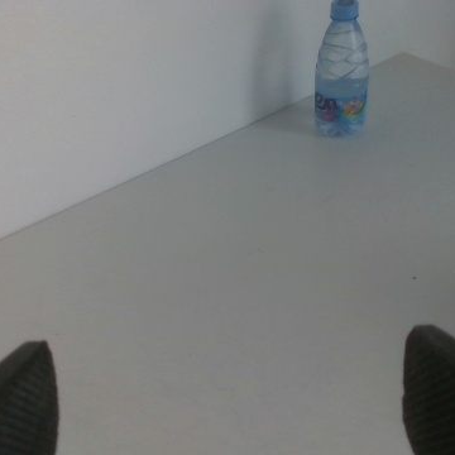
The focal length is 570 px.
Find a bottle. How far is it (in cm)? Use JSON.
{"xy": [341, 65], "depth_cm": 69.1}
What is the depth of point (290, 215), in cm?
64.5
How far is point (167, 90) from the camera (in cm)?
69.3
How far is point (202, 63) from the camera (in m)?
0.704
